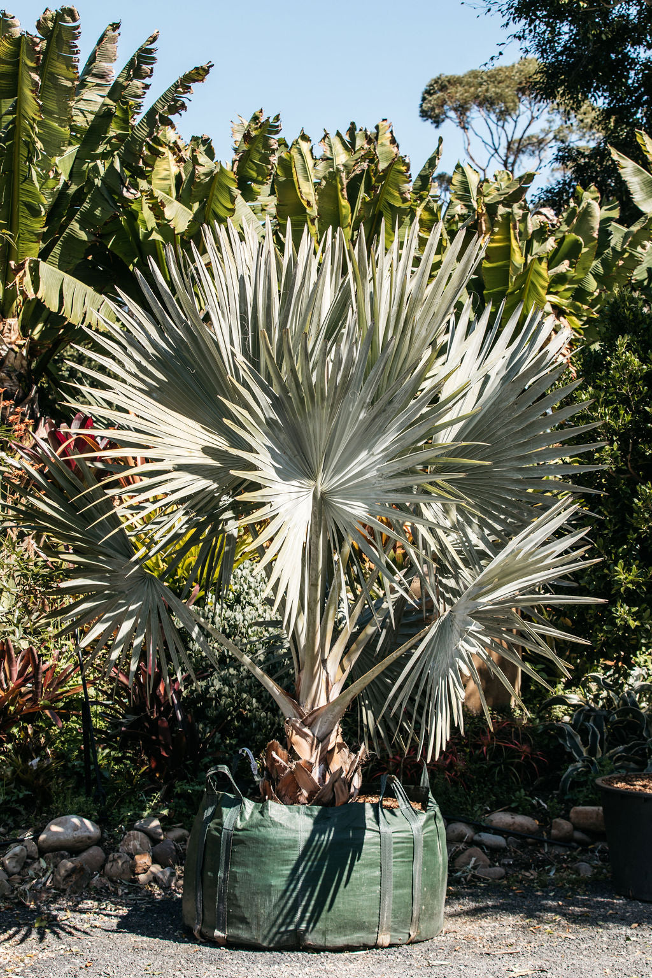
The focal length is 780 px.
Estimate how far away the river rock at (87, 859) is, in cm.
489.8
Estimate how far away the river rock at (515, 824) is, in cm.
577.3
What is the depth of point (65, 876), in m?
4.750
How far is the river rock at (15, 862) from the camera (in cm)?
481.8
